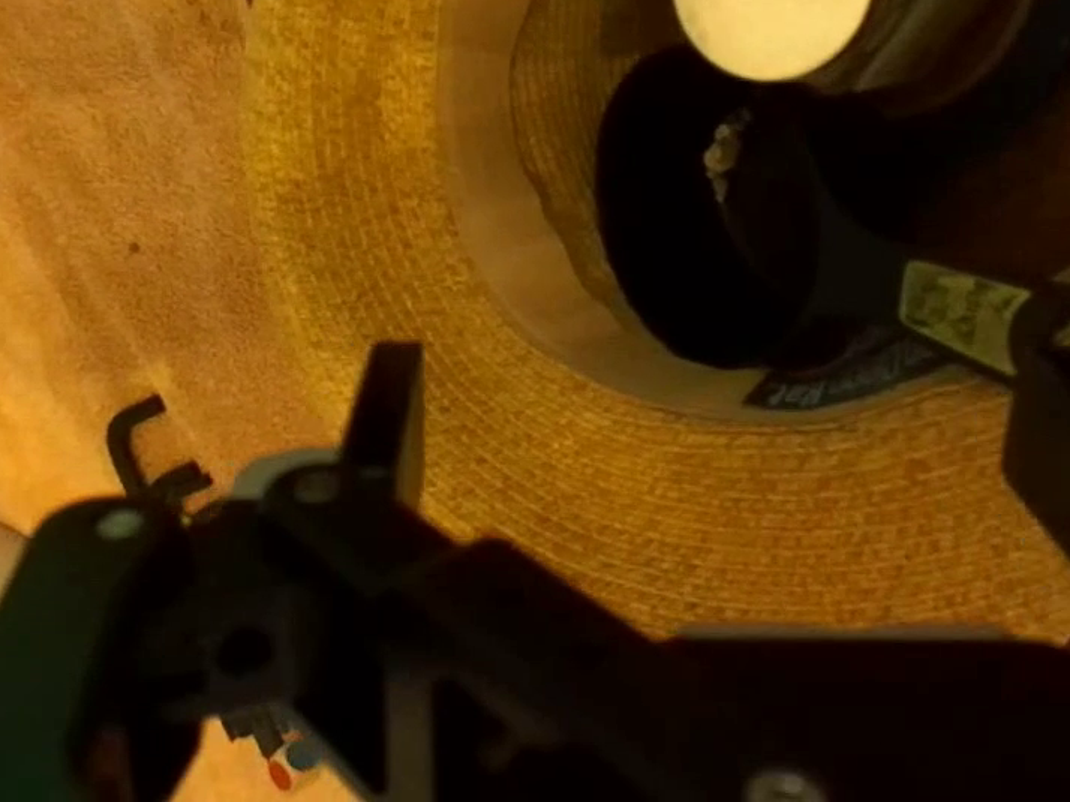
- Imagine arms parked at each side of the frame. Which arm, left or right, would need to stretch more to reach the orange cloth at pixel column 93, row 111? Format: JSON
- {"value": "right"}
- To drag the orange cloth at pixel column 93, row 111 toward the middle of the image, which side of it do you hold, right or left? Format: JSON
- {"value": "right"}
